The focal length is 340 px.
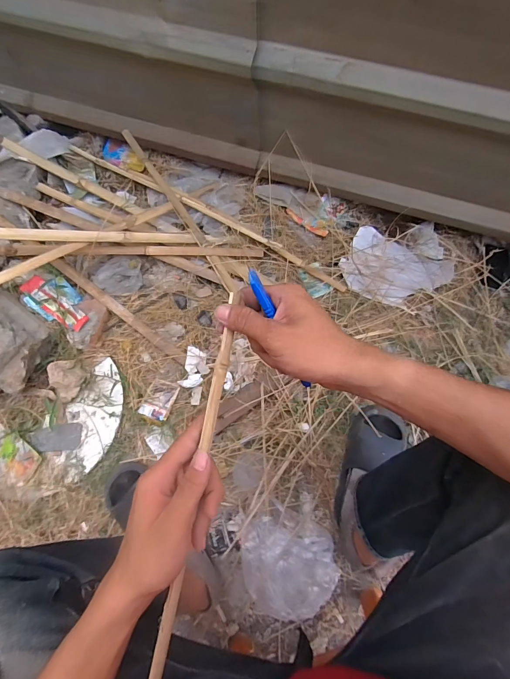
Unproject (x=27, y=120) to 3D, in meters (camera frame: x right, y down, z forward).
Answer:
(-0.684, -0.659, 1.015)

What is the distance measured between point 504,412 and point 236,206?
33.66 inches

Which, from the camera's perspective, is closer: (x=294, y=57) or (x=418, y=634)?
(x=418, y=634)

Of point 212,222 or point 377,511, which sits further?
point 212,222

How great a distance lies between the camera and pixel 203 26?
0.685 meters

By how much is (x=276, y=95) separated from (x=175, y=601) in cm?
93.0

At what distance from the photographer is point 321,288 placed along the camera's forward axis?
2.959 feet

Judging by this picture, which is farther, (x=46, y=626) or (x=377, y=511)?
(x=377, y=511)

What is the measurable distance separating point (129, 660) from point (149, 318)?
2.178 ft

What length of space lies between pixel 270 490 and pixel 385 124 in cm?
88.3

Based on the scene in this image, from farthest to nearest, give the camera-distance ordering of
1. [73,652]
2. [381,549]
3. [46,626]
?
[381,549] > [46,626] > [73,652]

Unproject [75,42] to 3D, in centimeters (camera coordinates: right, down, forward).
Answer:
(-44.9, -74.2, 84.2)

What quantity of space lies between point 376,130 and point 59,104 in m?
0.937

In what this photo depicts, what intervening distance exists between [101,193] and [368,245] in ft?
2.491

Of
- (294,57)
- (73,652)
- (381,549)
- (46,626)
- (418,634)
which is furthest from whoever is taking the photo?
(294,57)

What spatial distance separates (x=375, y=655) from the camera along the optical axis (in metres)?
0.396

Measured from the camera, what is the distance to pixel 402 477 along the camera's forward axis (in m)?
0.535

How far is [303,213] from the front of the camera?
37.48 inches

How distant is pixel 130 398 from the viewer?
80.6cm

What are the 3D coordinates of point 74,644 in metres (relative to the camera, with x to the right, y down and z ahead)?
(-0.136, 0.230, 0.254)

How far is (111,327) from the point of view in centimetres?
87.1

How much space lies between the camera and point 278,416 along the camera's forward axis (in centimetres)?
78.2

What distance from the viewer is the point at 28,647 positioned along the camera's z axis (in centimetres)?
29.2
